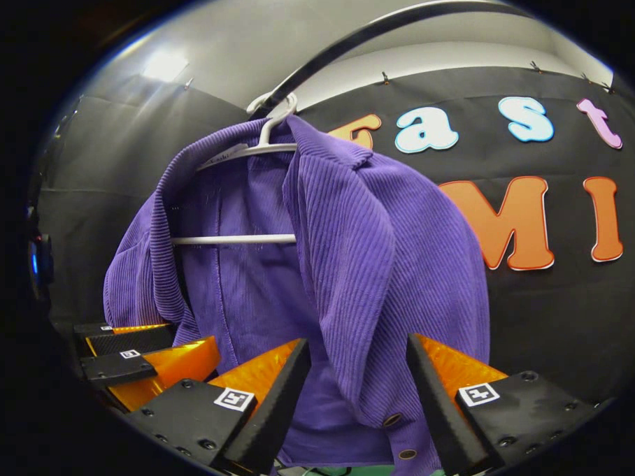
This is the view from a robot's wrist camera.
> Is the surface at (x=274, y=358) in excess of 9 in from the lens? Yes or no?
no
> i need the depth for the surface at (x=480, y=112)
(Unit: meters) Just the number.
0.56
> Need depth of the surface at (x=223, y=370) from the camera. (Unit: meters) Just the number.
0.21
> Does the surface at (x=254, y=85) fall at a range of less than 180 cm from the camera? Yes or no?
yes
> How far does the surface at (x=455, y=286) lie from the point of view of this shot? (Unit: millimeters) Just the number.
144
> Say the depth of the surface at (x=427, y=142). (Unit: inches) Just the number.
28
